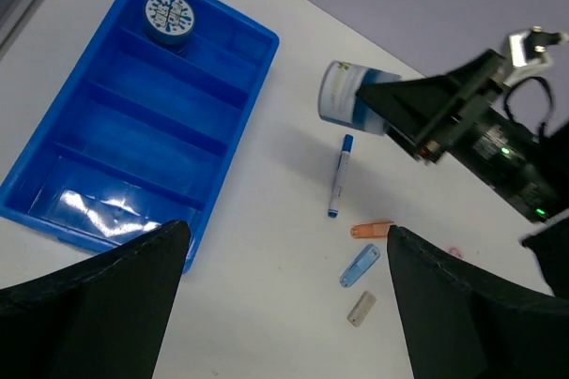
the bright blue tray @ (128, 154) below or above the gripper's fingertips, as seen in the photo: above
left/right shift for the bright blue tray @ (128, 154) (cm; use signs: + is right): -22.1
